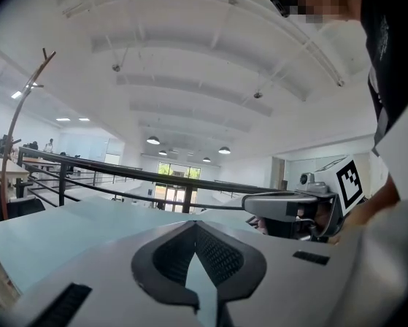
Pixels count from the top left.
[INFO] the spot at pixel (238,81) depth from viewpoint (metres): 2.81
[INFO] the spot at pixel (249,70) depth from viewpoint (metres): 2.36
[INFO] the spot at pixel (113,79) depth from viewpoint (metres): 2.43
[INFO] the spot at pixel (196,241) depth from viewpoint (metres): 0.10
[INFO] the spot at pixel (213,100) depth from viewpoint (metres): 3.73
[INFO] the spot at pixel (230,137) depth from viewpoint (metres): 5.73
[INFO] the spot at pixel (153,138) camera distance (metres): 4.14
